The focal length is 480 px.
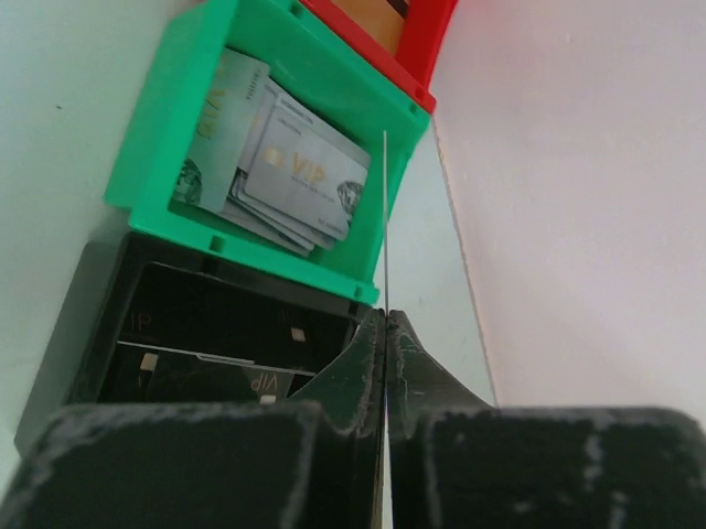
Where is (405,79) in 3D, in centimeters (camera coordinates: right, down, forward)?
(3.0, -10.4, 26.6)

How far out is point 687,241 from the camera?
0.300m

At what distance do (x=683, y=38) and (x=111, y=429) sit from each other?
0.322 m

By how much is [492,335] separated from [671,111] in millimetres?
286

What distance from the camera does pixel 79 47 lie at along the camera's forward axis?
23.2 cm

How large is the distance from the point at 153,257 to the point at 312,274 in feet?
0.258

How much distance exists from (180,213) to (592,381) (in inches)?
15.18

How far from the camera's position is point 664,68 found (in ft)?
0.853

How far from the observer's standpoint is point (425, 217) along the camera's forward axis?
418 millimetres

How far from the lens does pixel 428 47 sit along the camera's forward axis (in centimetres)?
32.9

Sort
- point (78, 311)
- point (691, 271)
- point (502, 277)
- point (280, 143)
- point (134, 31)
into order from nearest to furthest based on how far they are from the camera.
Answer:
1. point (78, 311)
2. point (134, 31)
3. point (280, 143)
4. point (691, 271)
5. point (502, 277)

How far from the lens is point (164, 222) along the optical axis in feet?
0.627

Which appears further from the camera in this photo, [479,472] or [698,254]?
[698,254]

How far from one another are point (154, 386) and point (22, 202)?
10.6 centimetres

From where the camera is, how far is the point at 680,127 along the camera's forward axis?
10.59 inches

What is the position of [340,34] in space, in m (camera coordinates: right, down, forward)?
(-0.006, -0.113, 0.235)

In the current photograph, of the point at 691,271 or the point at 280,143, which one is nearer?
the point at 280,143

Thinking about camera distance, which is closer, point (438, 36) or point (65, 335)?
point (65, 335)

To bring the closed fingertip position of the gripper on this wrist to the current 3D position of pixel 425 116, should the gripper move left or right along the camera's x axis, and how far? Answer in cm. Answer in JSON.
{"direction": "right", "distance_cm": 3.3}

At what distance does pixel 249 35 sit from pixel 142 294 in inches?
5.45

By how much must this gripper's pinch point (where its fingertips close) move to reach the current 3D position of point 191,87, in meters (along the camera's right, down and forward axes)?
(-0.074, -0.088, 0.042)

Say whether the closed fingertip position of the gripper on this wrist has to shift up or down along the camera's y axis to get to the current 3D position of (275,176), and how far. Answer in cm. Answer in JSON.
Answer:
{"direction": "up", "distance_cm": 7.0}

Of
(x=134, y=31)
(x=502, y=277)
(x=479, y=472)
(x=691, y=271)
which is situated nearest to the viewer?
(x=479, y=472)

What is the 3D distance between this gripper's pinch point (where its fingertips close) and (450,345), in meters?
0.340

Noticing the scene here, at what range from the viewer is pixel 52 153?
0.759 feet

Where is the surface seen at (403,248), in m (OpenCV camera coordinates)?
(0.044, -0.014, 0.404)

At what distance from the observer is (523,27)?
0.307 m
